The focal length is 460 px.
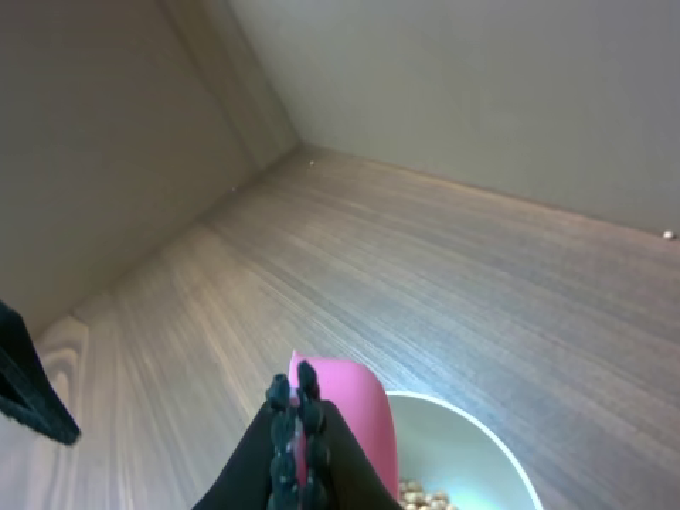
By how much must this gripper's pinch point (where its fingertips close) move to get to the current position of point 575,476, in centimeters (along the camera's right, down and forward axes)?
(15.5, 10.4, 20.4)

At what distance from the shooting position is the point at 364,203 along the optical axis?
2.208ft

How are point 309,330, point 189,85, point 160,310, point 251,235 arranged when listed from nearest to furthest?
point 309,330, point 160,310, point 251,235, point 189,85

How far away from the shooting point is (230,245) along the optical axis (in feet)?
2.506

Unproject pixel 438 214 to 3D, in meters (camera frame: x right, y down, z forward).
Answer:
(0.119, -0.049, 0.573)

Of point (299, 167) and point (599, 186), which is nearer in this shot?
point (599, 186)

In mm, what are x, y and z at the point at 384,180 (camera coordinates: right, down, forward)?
(66, -112, 699)

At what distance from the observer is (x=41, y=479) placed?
20.32 inches

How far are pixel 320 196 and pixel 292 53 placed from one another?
0.779 feet

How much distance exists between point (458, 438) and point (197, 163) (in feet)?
2.552

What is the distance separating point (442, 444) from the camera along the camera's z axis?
0.881ft

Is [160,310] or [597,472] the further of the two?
[160,310]

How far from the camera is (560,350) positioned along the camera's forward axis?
369 millimetres

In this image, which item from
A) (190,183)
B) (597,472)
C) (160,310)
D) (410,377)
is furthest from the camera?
(190,183)

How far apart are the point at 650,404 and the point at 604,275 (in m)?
0.123

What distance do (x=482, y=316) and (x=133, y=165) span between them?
69.3cm

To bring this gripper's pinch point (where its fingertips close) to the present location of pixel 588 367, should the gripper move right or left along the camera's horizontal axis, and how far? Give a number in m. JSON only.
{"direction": "right", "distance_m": 0.189}

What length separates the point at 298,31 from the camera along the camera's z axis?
2.227 feet

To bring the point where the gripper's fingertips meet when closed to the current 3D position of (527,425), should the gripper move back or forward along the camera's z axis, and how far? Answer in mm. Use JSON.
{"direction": "forward", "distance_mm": 241}

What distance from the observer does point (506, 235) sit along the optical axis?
19.44 inches

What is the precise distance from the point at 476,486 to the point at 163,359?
455 millimetres

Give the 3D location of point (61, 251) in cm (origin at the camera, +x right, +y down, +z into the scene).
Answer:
(-52.2, -0.7, 81.7)

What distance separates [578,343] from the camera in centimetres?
36.7

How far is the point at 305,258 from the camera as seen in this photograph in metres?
0.632

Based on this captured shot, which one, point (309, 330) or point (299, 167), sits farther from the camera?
point (299, 167)

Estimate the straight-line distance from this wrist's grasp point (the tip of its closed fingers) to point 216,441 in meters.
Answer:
0.400

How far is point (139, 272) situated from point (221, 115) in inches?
13.61
